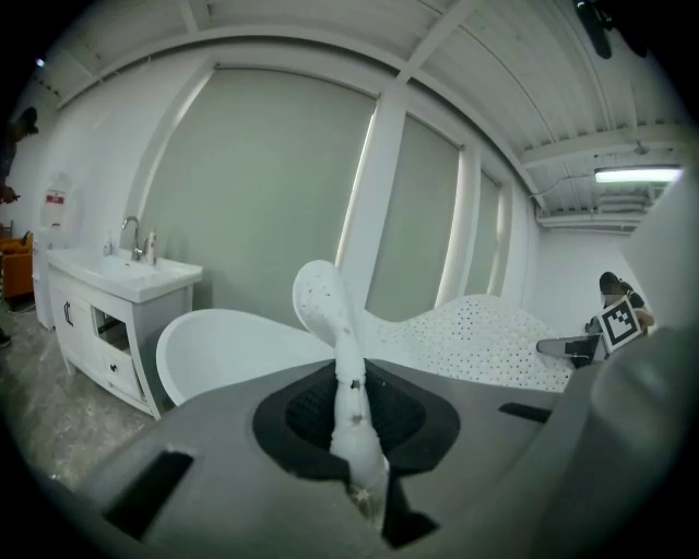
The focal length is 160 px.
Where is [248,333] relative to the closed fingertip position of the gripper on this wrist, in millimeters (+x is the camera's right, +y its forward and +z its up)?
(-546, 664, -240)

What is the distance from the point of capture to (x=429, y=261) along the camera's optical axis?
1382 millimetres

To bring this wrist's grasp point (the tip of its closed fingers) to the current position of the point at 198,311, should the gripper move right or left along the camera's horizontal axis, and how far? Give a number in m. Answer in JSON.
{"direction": "left", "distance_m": 0.684}

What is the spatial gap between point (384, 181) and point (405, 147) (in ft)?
1.775

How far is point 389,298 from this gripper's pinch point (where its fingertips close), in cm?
125.3

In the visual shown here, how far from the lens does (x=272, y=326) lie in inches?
34.39

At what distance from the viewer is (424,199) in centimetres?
128.1

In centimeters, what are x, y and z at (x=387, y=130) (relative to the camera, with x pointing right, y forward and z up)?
(28.3, 98.1, 112.2)

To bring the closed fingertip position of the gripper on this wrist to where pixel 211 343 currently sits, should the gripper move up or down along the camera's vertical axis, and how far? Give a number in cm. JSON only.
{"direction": "down", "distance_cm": 23.2}

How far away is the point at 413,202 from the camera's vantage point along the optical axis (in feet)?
4.123

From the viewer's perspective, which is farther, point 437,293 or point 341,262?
point 437,293

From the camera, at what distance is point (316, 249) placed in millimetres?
1071

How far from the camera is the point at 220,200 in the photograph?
85.0cm

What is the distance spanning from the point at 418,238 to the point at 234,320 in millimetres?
1433

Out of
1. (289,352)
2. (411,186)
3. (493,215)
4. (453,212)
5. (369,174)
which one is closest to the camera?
(289,352)

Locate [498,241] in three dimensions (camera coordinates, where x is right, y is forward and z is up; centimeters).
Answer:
(183.2, 159.8, 45.3)

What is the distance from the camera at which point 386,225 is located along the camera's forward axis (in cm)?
122.0

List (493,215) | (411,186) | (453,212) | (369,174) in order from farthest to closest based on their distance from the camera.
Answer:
1. (493,215)
2. (453,212)
3. (411,186)
4. (369,174)

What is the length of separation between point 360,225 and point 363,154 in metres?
0.576

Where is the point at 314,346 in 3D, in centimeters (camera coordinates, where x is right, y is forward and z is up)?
(-21.2, 92.8, -40.7)

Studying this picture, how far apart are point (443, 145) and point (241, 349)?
2345 millimetres

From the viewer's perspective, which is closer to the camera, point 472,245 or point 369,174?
point 369,174

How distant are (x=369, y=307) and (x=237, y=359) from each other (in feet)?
3.112

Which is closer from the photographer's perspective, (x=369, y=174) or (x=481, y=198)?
(x=369, y=174)

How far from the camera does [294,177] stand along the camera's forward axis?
0.962 m

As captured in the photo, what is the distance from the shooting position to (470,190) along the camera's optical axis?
1252 mm

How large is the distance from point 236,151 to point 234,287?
93.7 cm
